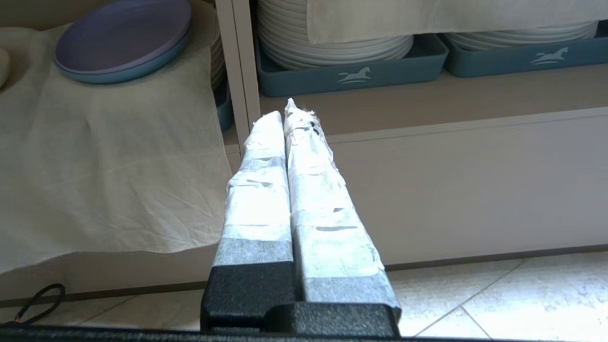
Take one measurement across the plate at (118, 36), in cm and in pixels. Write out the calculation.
Actual size ≈ 19.2 cm
Edges: (56, 63), (191, 5)
Size in pixels = √((191 − 56)² + (63 − 5)²) = 147 px
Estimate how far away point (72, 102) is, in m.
0.452
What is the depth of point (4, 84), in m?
0.503
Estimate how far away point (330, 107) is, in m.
0.485
